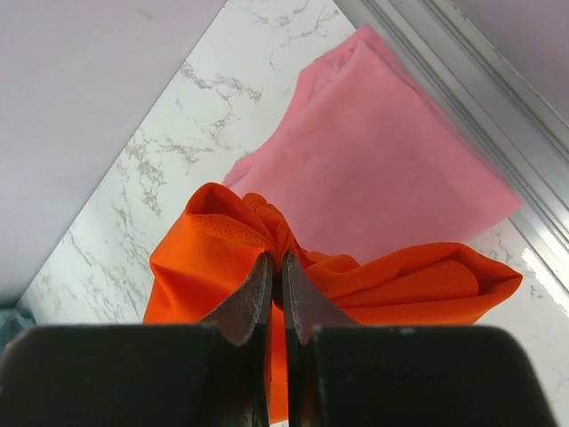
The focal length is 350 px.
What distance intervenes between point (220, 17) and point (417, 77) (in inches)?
10.51

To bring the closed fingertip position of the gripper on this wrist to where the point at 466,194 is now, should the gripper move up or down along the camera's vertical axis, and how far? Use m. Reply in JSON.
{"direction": "up", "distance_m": 0.037}

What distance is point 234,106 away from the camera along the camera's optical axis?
432 mm

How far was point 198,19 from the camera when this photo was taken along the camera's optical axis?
1.410 ft

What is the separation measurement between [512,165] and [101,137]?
523 mm

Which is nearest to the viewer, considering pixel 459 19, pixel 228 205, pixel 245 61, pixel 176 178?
pixel 228 205

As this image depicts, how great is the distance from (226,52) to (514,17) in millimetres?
305

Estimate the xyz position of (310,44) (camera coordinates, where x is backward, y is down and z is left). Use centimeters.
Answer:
(-36.9, -18.2, -3.0)

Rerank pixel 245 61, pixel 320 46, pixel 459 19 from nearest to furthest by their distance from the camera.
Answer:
1. pixel 459 19
2. pixel 320 46
3. pixel 245 61

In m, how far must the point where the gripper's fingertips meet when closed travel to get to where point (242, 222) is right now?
0.023

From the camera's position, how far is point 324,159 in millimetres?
341

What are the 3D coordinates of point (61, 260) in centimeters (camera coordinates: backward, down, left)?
(-70.3, 9.4, 45.2)

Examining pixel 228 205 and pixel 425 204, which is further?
pixel 425 204

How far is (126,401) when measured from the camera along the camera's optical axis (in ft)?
0.098

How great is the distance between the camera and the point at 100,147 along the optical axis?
537mm

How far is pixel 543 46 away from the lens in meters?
0.262

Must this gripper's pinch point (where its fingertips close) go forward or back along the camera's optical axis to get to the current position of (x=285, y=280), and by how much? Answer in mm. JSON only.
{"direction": "back", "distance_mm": 37}

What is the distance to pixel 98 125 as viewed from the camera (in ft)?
1.626

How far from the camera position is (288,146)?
354 millimetres

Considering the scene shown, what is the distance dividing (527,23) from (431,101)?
0.085 metres

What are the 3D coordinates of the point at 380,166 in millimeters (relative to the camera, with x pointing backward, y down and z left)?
(-316, -43, -89)

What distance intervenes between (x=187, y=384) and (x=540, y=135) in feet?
1.057

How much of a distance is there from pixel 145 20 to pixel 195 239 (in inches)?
14.01

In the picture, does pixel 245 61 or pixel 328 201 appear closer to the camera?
pixel 328 201

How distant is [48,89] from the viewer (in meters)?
0.405

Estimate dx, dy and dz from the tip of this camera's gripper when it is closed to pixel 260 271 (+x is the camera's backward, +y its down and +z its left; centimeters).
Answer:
(2.9, -0.1, 0.6)

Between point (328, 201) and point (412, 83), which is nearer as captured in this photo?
point (412, 83)
